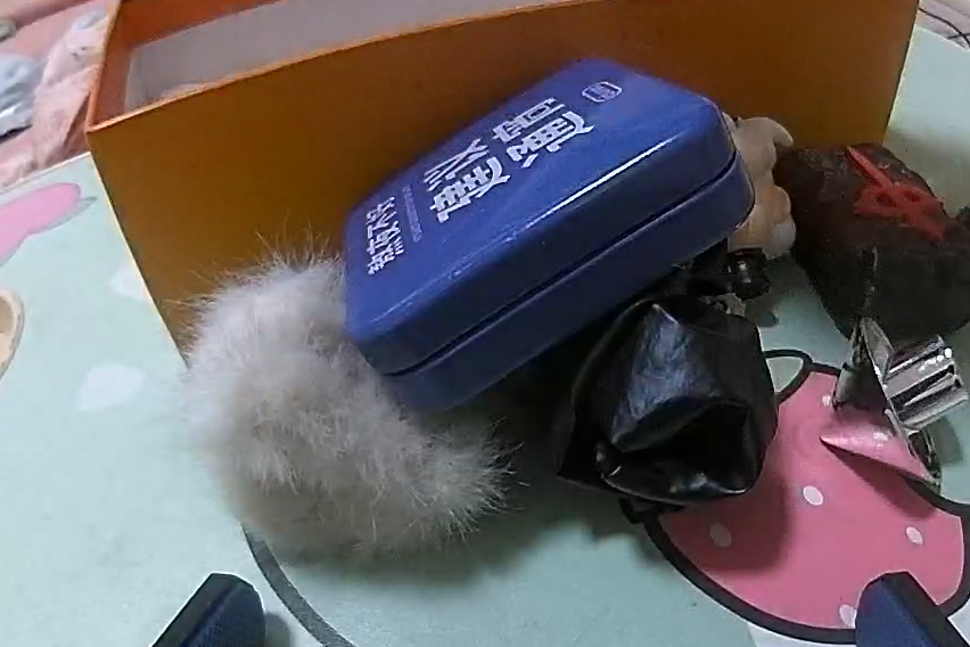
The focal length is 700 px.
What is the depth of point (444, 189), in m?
0.11
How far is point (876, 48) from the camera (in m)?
0.17
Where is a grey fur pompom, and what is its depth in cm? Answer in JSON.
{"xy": [325, 425], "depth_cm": 9.3}
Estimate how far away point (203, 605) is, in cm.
9.0
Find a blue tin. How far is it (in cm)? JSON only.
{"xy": [550, 240], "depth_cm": 9.4}
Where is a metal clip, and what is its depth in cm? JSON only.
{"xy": [910, 385], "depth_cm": 12.0}
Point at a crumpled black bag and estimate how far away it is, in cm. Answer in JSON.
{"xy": [676, 401], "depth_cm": 9.8}
